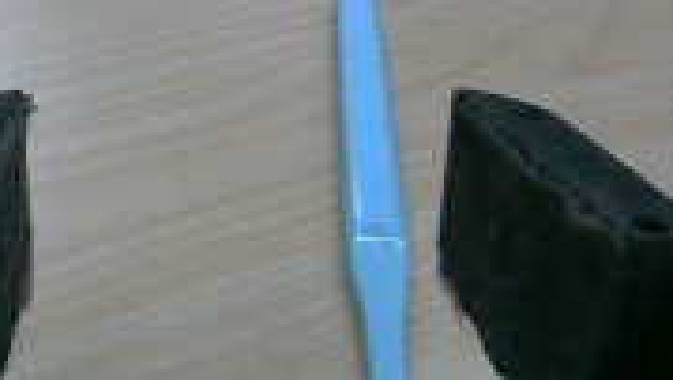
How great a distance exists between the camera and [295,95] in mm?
215

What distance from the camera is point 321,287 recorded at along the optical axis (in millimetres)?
168

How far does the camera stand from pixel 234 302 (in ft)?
0.529

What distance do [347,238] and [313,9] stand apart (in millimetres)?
99

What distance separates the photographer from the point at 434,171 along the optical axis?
0.655ft

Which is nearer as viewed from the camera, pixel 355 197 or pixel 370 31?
pixel 355 197

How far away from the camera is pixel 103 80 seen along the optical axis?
207 mm

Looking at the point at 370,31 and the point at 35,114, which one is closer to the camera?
the point at 35,114

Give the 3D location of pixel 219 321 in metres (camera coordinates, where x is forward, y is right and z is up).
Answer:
(0.158, -0.023, -0.025)

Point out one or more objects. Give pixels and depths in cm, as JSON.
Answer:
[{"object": "toothbrush", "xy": [374, 220], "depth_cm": 17.7}]

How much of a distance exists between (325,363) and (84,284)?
0.048 metres

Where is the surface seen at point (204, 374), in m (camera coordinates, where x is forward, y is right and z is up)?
(0.148, -0.024, -0.033)

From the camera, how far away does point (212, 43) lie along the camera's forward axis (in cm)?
22.8

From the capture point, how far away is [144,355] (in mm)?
149

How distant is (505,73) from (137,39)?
0.103 meters

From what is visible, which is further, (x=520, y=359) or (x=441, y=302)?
(x=441, y=302)

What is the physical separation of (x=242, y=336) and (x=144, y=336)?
18 mm

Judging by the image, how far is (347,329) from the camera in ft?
0.530
